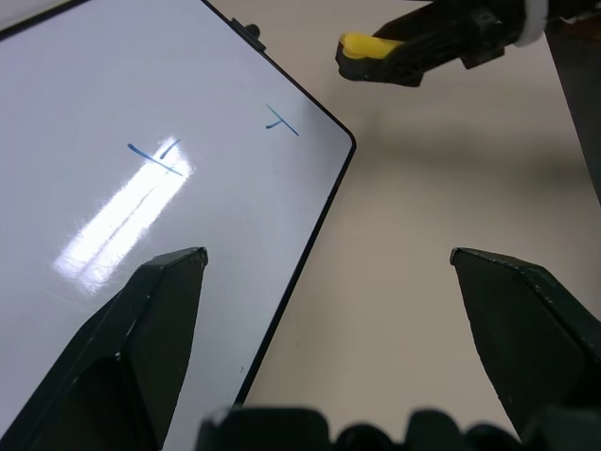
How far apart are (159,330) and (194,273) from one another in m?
0.027

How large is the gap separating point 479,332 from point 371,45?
0.208 meters

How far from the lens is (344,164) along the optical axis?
0.280m

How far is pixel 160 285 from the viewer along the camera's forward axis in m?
0.072

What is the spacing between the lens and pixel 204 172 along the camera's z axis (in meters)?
0.210

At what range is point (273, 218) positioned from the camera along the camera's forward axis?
8.89 inches

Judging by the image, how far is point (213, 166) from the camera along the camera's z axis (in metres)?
0.215

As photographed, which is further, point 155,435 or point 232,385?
point 232,385

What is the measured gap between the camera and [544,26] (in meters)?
0.209

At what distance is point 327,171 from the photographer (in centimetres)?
26.7

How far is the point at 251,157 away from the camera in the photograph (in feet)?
0.766

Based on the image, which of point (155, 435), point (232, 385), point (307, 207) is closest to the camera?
point (155, 435)

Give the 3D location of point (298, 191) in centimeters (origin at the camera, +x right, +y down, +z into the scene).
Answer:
(-0.1, -2.2, 24.6)

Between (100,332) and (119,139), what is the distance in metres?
0.151

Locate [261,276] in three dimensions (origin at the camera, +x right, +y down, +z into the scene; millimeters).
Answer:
(-21, 28, 205)

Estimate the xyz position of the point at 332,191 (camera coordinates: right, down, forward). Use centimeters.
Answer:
(2.2, -2.3, 26.3)

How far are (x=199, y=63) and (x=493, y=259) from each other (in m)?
0.217

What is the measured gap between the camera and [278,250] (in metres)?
0.219

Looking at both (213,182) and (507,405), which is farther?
(213,182)

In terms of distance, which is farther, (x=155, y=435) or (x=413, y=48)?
(x=413, y=48)

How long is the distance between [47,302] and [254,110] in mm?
164

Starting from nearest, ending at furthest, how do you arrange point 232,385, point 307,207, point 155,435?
1. point 155,435
2. point 232,385
3. point 307,207

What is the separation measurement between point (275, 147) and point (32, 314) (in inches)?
6.37
